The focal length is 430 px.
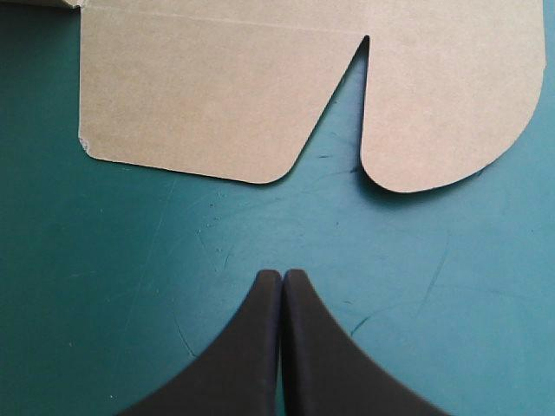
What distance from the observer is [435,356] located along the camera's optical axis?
18.7 centimetres

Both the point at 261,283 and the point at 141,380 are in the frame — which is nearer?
the point at 261,283

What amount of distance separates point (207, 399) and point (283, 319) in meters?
0.039

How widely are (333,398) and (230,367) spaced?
0.060 feet

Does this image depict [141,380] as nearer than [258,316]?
No

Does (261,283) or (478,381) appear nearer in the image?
(261,283)

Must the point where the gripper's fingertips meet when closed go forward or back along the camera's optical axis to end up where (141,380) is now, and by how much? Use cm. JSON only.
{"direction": "forward", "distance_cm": 7.0}

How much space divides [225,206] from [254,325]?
5.16 inches

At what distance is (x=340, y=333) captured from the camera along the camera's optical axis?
3.40 inches

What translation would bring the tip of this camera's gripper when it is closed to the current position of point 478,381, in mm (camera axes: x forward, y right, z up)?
(62, 84, -50)

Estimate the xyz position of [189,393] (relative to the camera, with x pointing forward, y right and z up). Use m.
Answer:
(0.064, -0.013, -0.030)

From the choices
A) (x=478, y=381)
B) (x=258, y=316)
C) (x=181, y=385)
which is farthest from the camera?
(x=478, y=381)

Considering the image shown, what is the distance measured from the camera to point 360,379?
7.0cm

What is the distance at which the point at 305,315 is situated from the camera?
3.63 inches

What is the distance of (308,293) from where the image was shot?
0.103m

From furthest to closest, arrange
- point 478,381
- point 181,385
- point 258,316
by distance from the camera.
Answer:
point 478,381
point 258,316
point 181,385

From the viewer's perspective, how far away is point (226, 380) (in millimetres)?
68

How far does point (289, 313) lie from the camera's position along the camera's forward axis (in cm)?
9.5

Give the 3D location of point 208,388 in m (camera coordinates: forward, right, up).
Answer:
(0.066, -0.010, -0.031)

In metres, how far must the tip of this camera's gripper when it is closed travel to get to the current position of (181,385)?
0.058

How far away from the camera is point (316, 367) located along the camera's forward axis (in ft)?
0.240

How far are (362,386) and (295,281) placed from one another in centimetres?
4.3

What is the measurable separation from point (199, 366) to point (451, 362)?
0.151m

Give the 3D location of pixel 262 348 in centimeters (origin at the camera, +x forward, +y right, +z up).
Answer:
(7.9, -0.3, -3.0)

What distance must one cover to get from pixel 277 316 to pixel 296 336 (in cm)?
1.0

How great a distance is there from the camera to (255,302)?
9.7cm
